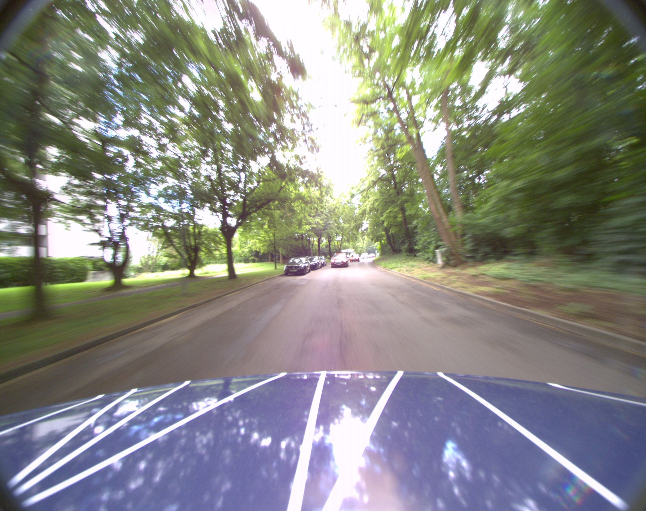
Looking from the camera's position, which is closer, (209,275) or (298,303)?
(298,303)

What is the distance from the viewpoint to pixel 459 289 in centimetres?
819

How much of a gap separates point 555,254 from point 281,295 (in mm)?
9645

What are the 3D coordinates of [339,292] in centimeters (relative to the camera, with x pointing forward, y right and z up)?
(1024, 69, -154)

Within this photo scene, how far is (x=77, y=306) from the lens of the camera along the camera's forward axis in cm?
1021

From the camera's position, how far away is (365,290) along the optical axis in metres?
10.3

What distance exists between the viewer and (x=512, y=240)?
376 inches

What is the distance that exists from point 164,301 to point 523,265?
13946 mm

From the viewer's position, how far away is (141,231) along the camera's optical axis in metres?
20.8

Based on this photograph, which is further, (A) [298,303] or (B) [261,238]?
(B) [261,238]

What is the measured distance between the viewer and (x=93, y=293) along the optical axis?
552 inches

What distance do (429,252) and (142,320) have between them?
55.1ft

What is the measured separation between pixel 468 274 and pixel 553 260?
3051 mm

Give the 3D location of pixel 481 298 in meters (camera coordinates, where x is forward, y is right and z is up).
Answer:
(6.80, 4.71, -1.20)

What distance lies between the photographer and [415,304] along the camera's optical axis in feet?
24.2

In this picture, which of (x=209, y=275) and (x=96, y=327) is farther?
(x=209, y=275)

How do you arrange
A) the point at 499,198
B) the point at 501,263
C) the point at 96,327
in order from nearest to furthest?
the point at 96,327 → the point at 499,198 → the point at 501,263

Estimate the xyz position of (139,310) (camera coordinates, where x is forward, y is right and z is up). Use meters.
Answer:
(7.39, -6.02, -1.71)

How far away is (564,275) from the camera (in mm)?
6322

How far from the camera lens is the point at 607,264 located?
5.43 meters

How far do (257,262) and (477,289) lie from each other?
4278 cm

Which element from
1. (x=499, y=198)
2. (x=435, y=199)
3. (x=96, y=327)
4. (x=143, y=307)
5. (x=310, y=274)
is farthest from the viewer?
(x=310, y=274)

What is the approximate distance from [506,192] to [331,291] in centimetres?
736
